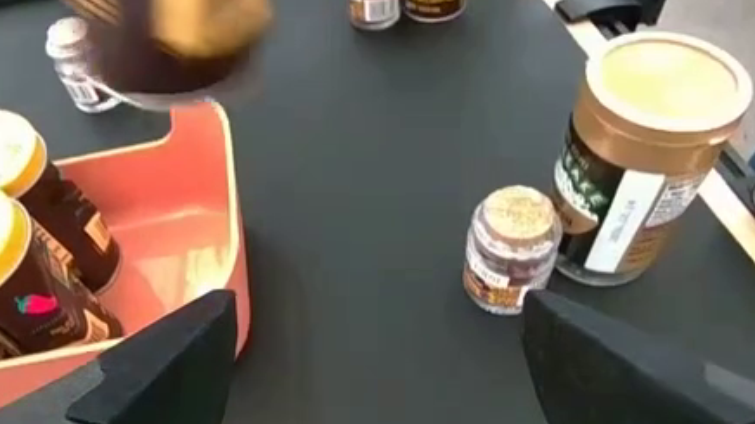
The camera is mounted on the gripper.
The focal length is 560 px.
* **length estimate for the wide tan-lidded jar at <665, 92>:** 11.9 cm
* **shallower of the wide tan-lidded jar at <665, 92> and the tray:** the wide tan-lidded jar
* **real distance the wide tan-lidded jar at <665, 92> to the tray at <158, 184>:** 26.4 cm
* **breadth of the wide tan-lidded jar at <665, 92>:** 5.5 cm
